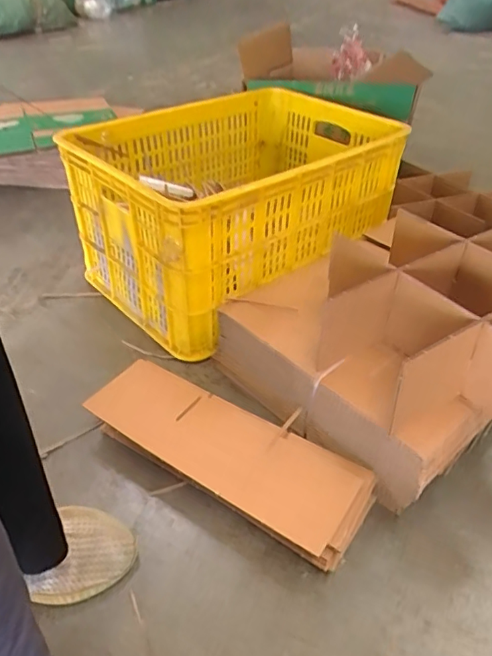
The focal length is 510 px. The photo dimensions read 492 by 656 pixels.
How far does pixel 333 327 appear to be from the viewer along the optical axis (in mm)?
813

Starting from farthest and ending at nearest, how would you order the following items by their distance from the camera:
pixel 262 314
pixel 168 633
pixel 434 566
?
pixel 262 314
pixel 434 566
pixel 168 633

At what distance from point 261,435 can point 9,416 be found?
0.37 metres

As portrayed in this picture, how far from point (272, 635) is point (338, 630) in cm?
7.6

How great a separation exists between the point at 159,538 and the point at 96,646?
0.14m

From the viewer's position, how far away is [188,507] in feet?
2.29

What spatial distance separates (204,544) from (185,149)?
30.59 inches

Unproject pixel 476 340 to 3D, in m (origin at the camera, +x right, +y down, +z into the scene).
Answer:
(0.280, 0.015, 0.620)

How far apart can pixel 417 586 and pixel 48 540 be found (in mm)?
431

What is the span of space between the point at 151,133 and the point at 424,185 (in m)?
0.66

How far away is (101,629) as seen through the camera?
0.57m

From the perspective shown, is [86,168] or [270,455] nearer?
[270,455]

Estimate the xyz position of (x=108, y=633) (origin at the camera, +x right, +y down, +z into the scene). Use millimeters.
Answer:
(-152, 340, 568)

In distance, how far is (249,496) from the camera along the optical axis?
2.087 feet

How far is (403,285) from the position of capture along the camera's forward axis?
70.2 centimetres

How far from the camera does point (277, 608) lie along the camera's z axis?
0.59 m

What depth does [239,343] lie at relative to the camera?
0.83m

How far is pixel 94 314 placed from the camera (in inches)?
39.69

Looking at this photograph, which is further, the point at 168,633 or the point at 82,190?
the point at 82,190

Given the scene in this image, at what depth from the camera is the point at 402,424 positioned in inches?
24.85

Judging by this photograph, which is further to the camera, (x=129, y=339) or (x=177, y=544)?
(x=129, y=339)

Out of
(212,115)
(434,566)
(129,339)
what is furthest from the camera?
(212,115)

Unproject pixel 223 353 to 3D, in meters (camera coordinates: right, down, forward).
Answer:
(-0.039, 0.043, 0.877)
